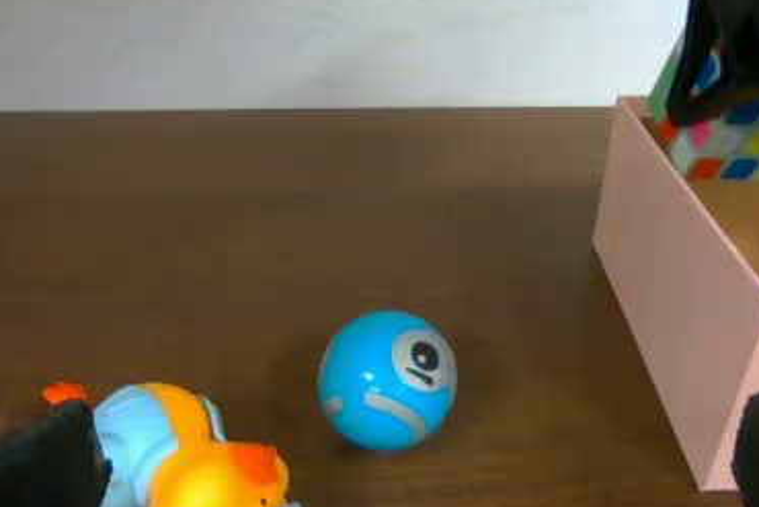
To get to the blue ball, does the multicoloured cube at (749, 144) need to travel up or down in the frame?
down

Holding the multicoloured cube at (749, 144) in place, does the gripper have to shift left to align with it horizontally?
no

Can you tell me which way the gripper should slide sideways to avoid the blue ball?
right

